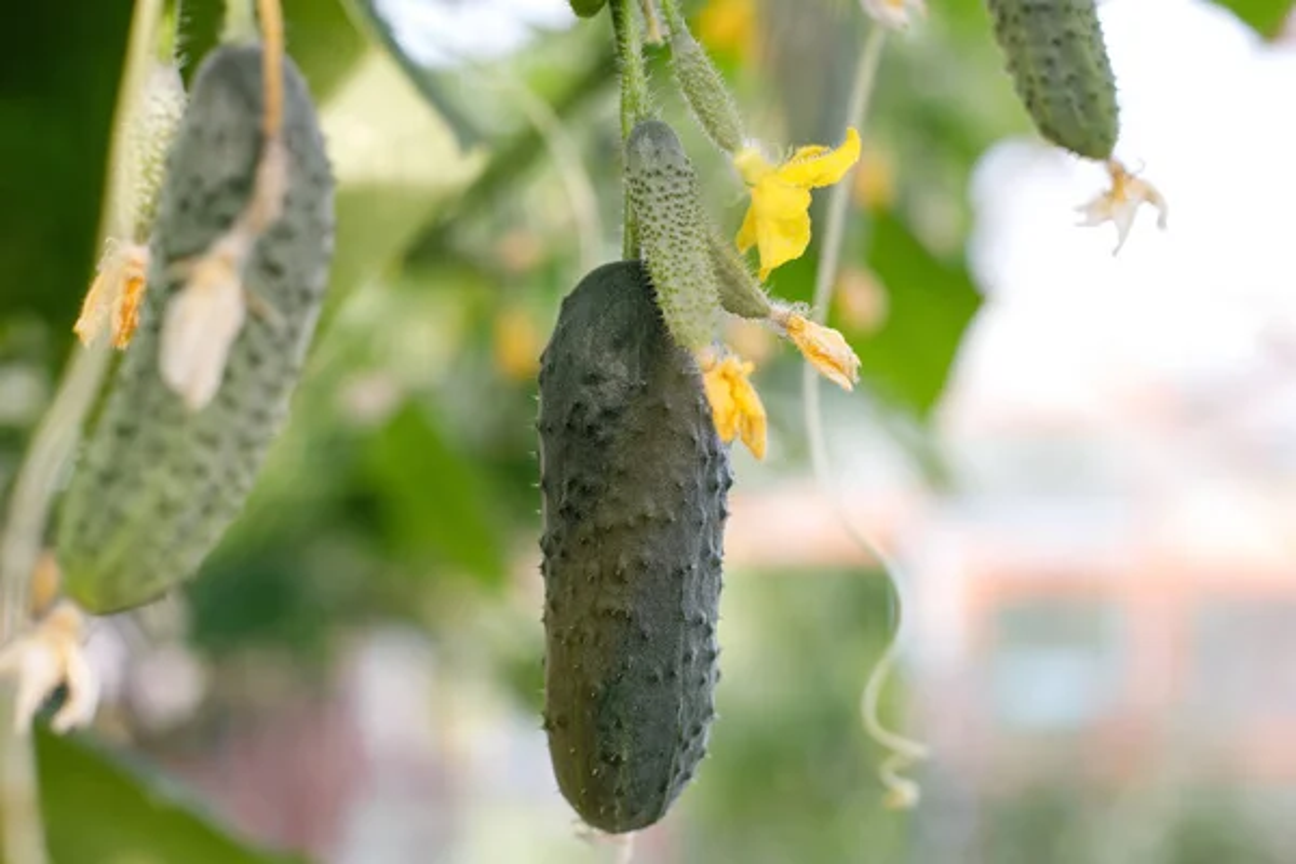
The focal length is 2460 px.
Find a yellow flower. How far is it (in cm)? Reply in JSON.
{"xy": [787, 197], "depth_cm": 46.6}
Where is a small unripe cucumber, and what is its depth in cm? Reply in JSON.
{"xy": [629, 551], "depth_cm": 47.9}
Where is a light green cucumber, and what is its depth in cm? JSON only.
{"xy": [147, 426], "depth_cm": 40.8}
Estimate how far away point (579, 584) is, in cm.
48.1
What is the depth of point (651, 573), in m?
0.479
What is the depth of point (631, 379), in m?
0.483
